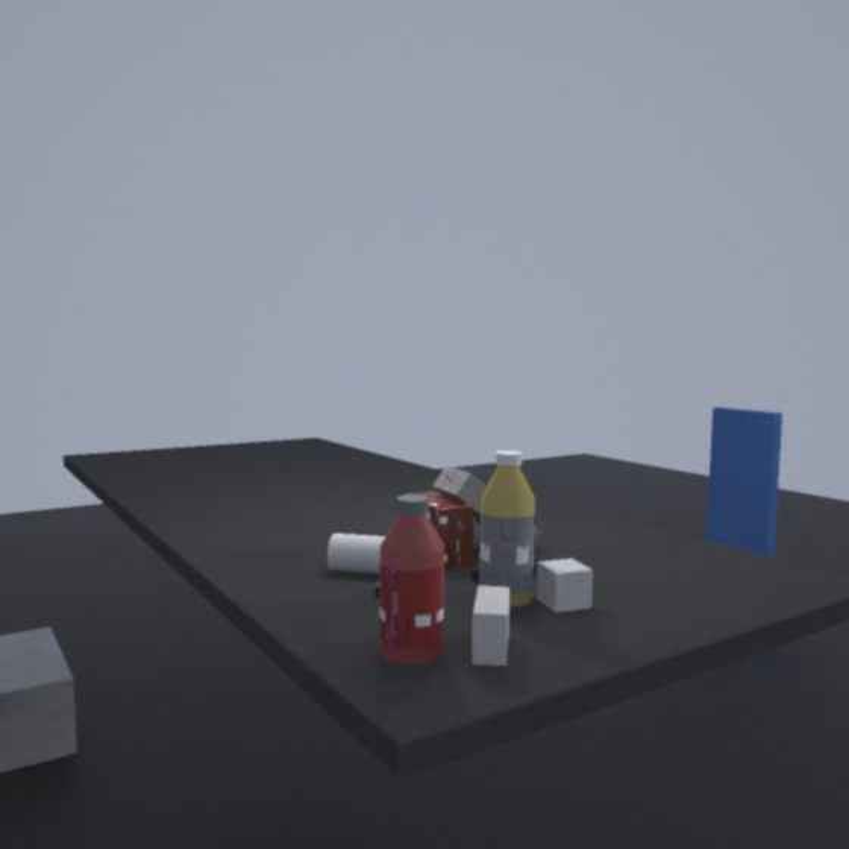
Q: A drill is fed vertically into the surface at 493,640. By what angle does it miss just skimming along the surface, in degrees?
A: Approx. 0 degrees
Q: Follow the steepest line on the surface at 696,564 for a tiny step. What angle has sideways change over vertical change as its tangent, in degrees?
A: Approx. 90 degrees
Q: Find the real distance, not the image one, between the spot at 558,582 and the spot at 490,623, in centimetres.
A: Approx. 16.7 cm
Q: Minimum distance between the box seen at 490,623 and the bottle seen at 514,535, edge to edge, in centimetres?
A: Approx. 8.2 cm
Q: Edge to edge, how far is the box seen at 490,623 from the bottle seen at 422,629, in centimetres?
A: Approx. 2.9 cm
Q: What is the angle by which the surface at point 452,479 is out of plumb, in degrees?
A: Approx. 39 degrees
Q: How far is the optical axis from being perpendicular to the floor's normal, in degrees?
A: Approx. 6 degrees
